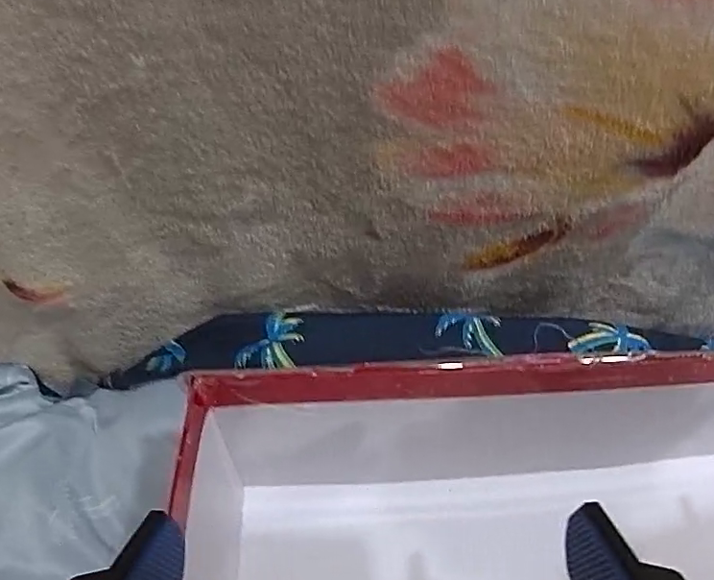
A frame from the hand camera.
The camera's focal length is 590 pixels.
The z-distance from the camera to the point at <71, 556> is 0.253 meters.
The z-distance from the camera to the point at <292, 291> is 0.321 meters.
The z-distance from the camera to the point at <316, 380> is 0.219 meters.
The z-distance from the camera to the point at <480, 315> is 0.318 meters.
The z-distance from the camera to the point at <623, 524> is 0.254 meters.
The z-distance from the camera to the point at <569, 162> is 0.244 meters.
